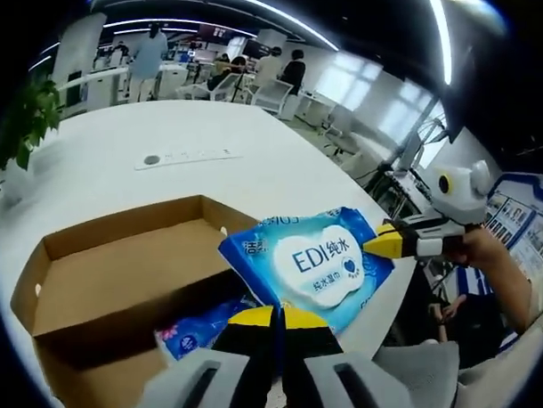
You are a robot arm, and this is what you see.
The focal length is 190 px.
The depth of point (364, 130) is 375.5 cm.
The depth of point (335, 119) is 394.4 cm.
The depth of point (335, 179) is 65.5 cm.
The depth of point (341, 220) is 20.5 cm.
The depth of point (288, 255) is 14.0 cm.
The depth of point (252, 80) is 232.0 cm.
